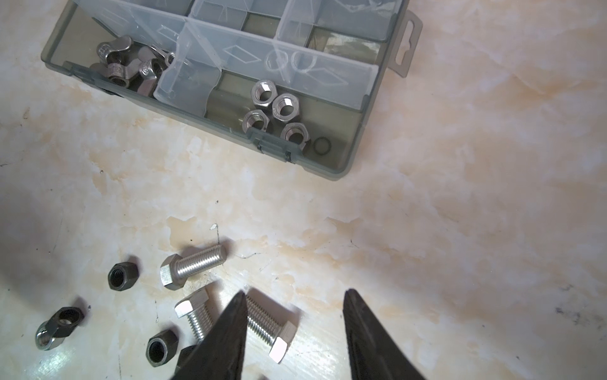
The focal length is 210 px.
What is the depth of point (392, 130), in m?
0.180
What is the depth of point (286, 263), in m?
0.179
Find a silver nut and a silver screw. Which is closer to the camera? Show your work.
Silver nut: pixel (264, 92), depth ≈ 20.0 cm
Silver screw: pixel (178, 268), depth ≈ 17.9 cm
Comparison: 17.9 < 20.0
Closer to the camera: silver screw
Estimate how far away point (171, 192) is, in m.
0.208
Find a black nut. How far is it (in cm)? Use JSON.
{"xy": [123, 275], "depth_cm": 20.1}
